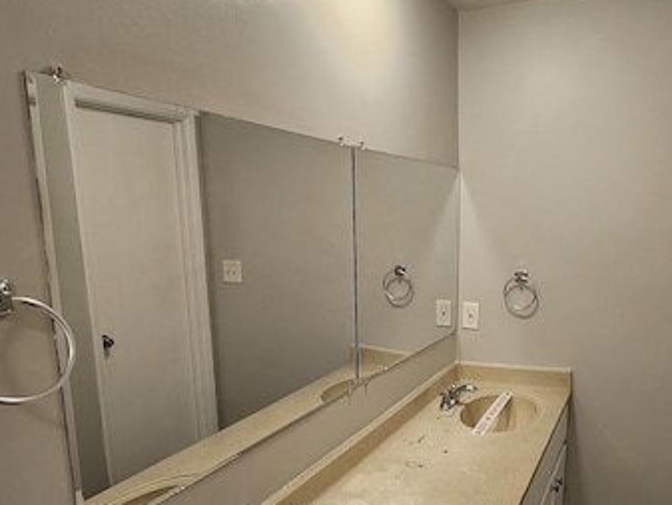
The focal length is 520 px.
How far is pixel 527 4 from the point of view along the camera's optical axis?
209 cm

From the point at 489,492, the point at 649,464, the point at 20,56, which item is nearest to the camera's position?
the point at 20,56

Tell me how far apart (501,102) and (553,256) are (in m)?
0.67

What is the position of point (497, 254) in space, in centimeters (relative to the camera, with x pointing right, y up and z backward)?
(72, -1, -221)

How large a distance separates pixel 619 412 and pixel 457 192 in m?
1.17

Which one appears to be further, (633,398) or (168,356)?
(633,398)

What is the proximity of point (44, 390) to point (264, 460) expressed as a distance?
541 mm

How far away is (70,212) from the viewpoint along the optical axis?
0.92 metres

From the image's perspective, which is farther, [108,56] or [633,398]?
[633,398]

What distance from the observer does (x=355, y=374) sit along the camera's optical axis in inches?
63.7

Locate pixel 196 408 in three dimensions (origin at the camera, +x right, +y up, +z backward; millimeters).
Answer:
(-278, -333, -1147)

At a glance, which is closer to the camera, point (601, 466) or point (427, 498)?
point (427, 498)

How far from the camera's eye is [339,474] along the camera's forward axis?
1475mm

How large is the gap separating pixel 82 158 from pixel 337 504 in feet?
3.23

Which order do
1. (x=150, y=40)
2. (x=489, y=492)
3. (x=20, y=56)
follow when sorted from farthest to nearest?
1. (x=489, y=492)
2. (x=150, y=40)
3. (x=20, y=56)

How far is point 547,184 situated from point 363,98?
2.99ft

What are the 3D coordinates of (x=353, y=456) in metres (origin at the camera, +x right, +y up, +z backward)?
(0.06, -0.62, -1.54)

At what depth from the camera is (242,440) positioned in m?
1.19

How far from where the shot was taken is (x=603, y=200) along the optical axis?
6.46 feet

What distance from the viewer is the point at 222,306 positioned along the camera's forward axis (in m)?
1.24

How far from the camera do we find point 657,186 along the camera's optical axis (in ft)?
6.11

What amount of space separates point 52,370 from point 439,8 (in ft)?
6.07

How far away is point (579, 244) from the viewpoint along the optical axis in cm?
203
